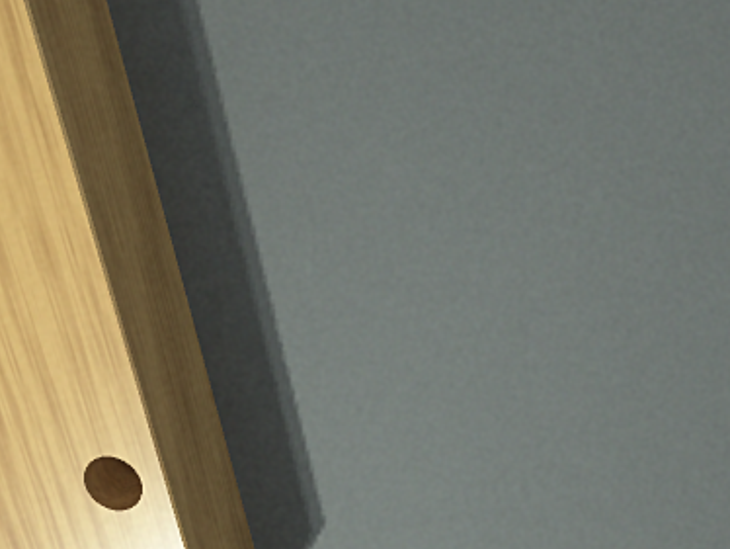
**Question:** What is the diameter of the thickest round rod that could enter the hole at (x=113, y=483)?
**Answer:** 12 mm

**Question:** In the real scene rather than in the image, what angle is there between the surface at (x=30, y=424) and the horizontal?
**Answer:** 0°

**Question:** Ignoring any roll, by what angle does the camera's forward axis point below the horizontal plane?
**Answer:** 65°

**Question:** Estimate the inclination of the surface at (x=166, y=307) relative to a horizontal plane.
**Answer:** 90°

